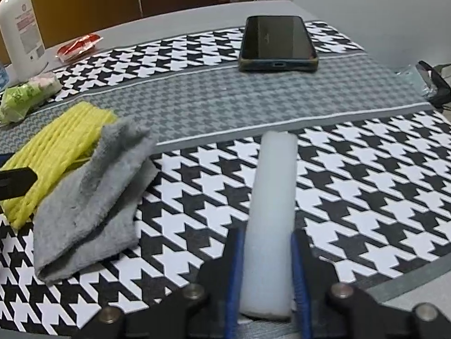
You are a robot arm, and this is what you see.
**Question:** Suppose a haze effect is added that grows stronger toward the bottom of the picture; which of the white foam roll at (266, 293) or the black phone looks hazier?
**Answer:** The white foam roll.

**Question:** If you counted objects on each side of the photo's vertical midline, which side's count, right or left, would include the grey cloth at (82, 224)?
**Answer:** Left.

